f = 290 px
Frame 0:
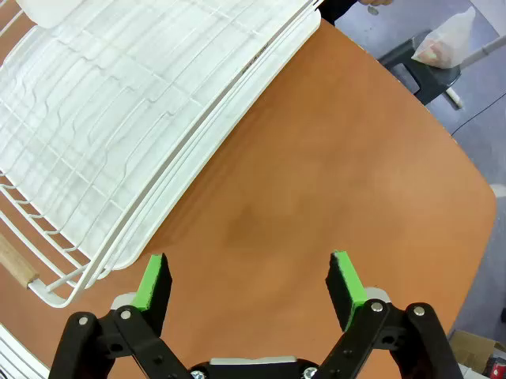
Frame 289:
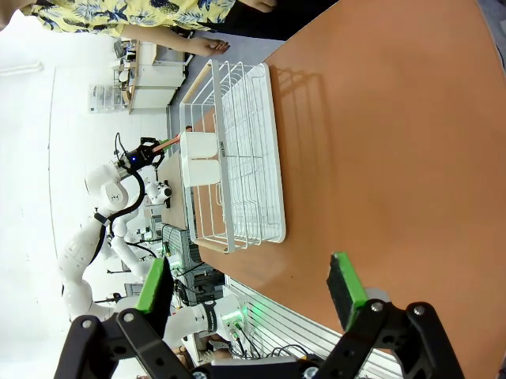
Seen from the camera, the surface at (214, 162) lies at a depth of 0.784 metres.
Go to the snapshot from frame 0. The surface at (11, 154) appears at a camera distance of 0.256 metres.
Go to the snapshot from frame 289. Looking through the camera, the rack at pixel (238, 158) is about 0.742 metres away.
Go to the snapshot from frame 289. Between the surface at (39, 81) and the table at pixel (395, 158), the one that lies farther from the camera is the surface at (39, 81).
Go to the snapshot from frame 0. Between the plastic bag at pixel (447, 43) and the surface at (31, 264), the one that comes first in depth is the surface at (31, 264).
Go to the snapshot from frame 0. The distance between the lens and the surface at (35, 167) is 0.260 metres.
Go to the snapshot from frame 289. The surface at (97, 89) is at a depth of 3.668 metres.
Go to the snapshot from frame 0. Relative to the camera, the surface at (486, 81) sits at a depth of 1.431 metres.
